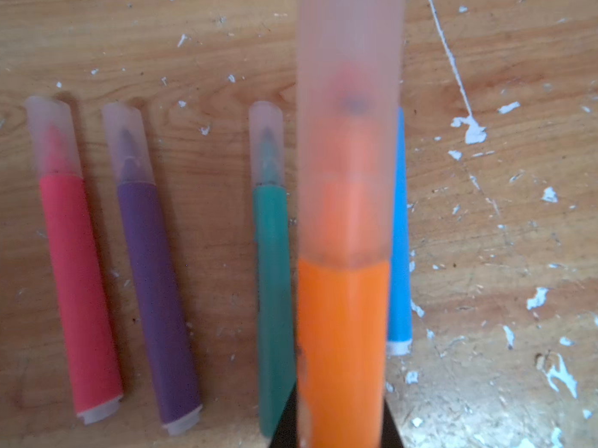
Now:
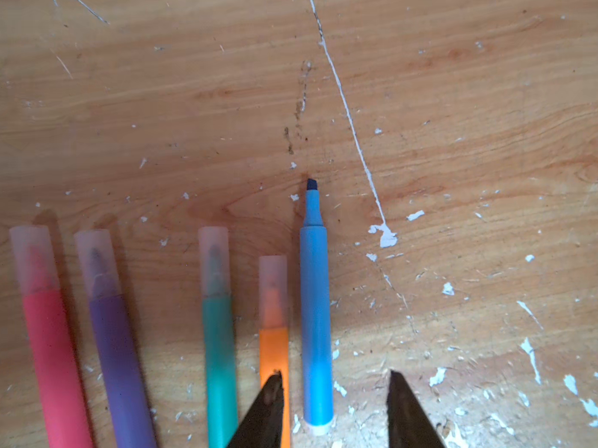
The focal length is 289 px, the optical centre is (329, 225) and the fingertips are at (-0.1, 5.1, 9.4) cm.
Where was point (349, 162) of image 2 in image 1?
[428, 44]
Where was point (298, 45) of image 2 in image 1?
out of view
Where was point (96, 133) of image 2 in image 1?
[128, 6]
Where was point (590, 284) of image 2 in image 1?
out of view
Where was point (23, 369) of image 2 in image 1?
[38, 271]
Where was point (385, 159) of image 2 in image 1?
[471, 41]
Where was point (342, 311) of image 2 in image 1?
[418, 217]
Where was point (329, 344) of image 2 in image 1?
[405, 251]
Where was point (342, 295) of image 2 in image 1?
[418, 198]
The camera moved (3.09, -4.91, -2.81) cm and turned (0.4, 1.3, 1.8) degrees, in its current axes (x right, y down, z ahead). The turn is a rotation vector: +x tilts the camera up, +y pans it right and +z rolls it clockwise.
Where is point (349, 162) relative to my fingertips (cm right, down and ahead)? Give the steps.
Match in image 1: (428, 44)
Lens distortion: small
Corrected for the turn = (428, 44) rotated by (-0.4, -1.3, -1.8) degrees = (415, 45)
Shift in y = 45 - 162 = -117 px
Pixels from centre = 45 - 225 = -180 px
Depth = (focal length * move down - pixels from centre * move ahead) / shift = (289 * (-4.91) - (-180) * (-2.81)) / (-117) = (-1418.99 - 505.8) / (-117) = -1924.79 / (-117) = 16.5 cm
Right of the camera: about 1.2 cm
Down from the camera: about -3.4 cm
Offset = (right, down, depth) - fingertips = (1.2, -3.4, 16.5) - (-0.1, 5.1, 9.4) = (1.3, -8.5, 7.1) cm
Between the fingers? no
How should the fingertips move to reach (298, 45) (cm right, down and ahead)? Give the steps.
Match in image 1: out of view, so can't triangulate
Depth: about 18.1 cm
Right of the camera: about -1.9 cm
Down from the camera: about -10.5 cm
Offset = (right, down, depth) - fingertips = (-1.9, -10.5, 18.1) - (-0.1, 5.1, 9.4) = (-1.8, -15.6, 8.7) cm
Between the fingers? no
